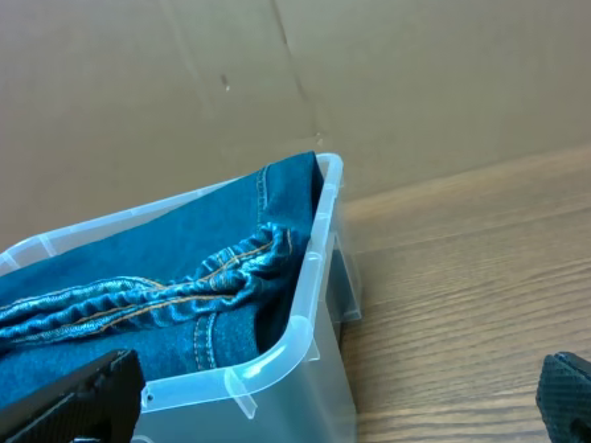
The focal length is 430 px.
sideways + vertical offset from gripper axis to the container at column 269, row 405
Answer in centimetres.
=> left: 3.4 and down: 9.4
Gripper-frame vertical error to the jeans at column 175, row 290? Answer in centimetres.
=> down: 6.8
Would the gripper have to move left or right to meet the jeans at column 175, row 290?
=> left
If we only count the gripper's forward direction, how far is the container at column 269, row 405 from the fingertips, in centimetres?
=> 7.5
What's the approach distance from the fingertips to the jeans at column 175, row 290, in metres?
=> 0.132
